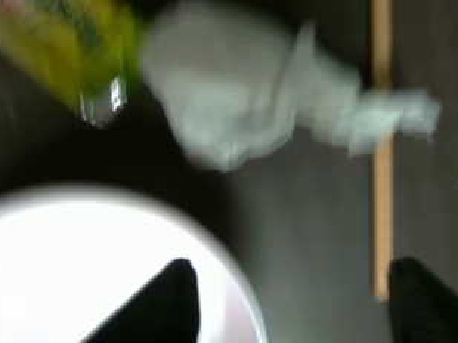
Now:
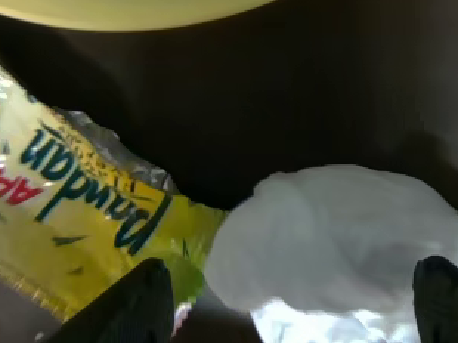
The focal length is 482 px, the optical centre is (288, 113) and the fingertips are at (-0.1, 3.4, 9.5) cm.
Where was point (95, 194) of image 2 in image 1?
[66, 12]
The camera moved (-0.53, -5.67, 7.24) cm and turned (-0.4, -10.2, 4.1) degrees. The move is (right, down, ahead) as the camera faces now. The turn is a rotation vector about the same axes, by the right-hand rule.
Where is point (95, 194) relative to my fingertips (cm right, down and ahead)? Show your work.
In image 1: (66, 12)
Lens distortion: small
Without the rotation = (66, 12) rotated by (0.4, 10.2, -4.1) degrees = (157, 27)
Disparity in y = 27 - 194 = -167 px
Pixels from centre = 27 - 113 = -86 px
Depth = (focal length × move down - pixels from centre × move ahead) / disparity = (482 × (-5.67) - (-86) × 7.24) / (-167) = (-2732.94 - (-622.64)) / (-167) = -2110.3 / (-167) = 12.6 cm
Right of the camera = (x - centre x) × depth / focal length = (95 - 288) × 12.6 / 482 = -5.0 cm
Down from the camera = (y - centre y) × depth / focal length = (194 - 113) × 12.6 / 482 = 2.1 cm
From the fingertips = (right, down, depth) - fingertips = (-5.0, 2.1, 12.6) - (-0.1, 3.4, 9.5) = (-4.9, -1.3, 3.1) cm
Is that point where the fingertips would close? no
